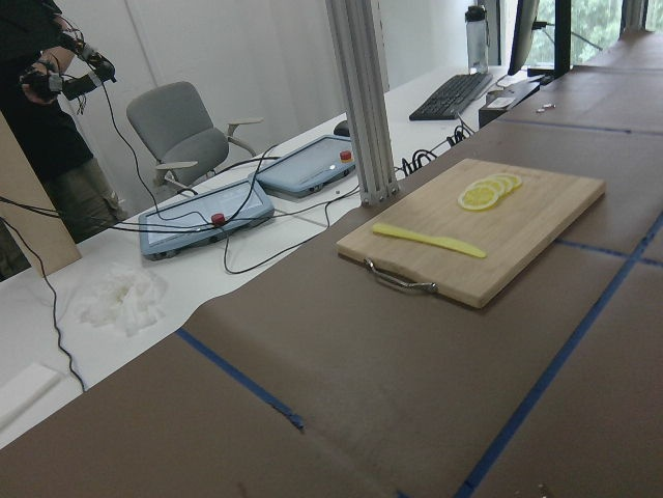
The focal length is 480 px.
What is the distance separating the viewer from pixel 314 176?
1047 millimetres

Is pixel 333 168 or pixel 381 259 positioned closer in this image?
pixel 381 259

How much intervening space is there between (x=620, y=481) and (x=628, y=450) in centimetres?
2.6

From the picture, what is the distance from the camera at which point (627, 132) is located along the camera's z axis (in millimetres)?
670

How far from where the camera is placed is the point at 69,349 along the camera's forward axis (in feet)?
2.690

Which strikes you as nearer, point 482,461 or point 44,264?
point 482,461

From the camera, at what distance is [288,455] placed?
43.6cm

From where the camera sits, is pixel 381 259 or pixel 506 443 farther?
pixel 381 259

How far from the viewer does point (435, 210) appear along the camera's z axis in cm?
63.0

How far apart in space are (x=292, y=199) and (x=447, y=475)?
0.709 metres

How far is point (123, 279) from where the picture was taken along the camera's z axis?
91.0 centimetres

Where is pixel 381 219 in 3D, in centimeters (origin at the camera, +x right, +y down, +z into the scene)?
(6.9, -4.5, 66.9)

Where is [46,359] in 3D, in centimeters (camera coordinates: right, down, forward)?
(-49.0, 18.5, 82.4)

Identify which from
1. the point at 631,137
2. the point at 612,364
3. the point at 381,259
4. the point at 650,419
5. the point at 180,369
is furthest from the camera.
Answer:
the point at 631,137

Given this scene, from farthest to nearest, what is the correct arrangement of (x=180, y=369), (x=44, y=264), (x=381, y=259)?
(x=44, y=264), (x=381, y=259), (x=180, y=369)

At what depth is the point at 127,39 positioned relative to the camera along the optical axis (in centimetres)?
225.0

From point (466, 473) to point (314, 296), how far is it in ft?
0.903

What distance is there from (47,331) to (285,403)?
62.7 centimetres

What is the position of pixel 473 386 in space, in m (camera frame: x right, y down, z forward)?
(0.128, 0.122, 0.436)

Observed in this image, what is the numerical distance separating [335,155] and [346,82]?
0.431 m

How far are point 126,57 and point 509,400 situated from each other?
2.406 meters

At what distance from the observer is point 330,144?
1.144 metres

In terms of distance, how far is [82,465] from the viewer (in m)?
0.493
